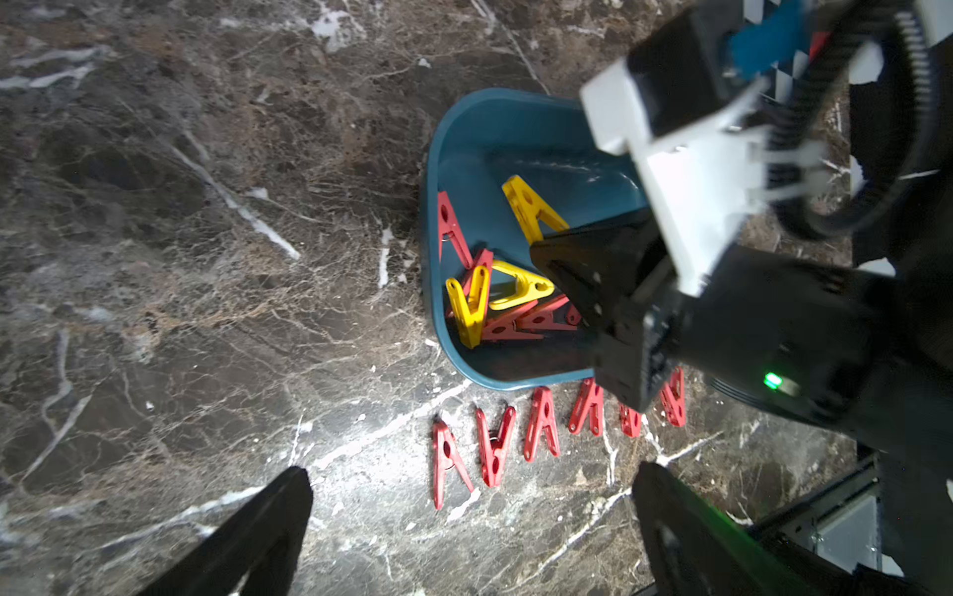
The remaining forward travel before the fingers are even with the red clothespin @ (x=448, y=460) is 101 millimeters.
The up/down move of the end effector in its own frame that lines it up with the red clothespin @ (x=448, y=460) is 124 millimeters down.
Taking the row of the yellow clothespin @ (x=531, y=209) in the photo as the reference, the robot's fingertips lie below it.
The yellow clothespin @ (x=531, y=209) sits 166 millimeters from the gripper's fingertips.
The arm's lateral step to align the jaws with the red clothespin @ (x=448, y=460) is 14 millimeters left.
